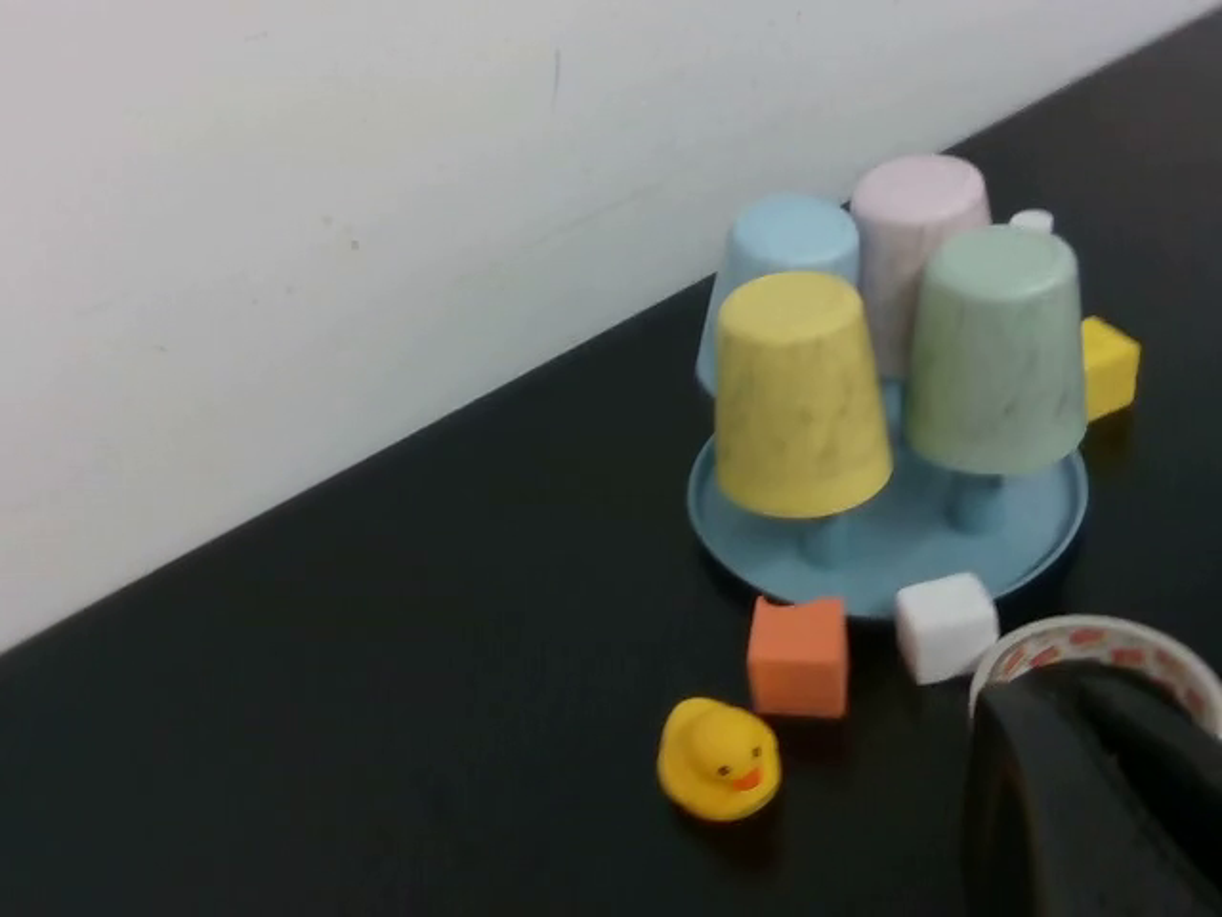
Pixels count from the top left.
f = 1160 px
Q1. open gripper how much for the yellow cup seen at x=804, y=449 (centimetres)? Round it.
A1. 7 cm

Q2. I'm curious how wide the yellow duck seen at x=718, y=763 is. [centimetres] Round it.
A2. 5 cm

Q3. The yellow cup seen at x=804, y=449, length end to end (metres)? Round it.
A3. 0.11 m

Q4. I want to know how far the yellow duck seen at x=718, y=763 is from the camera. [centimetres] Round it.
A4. 46 cm

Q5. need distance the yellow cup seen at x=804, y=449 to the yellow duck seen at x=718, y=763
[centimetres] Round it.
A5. 14 cm

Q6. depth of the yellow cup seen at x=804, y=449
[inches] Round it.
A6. 20 in

